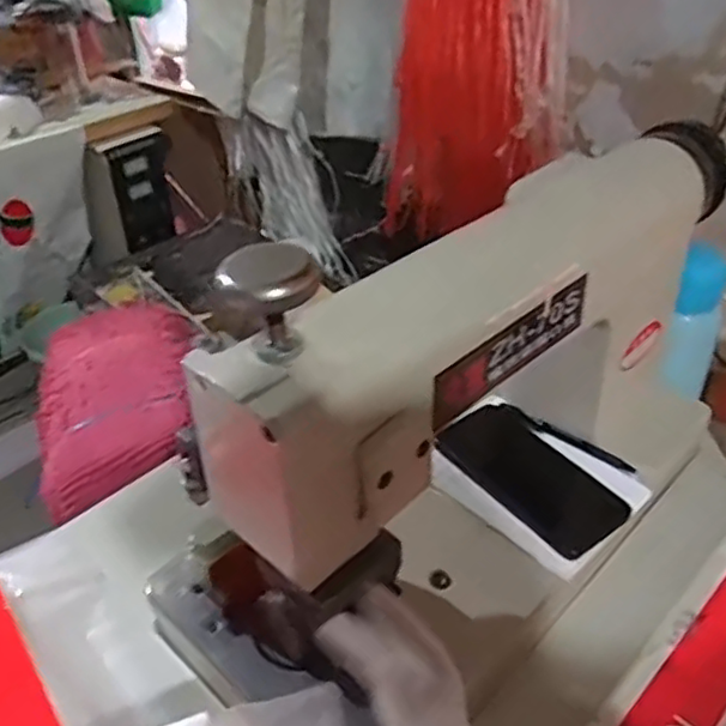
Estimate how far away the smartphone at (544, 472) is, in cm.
65.3
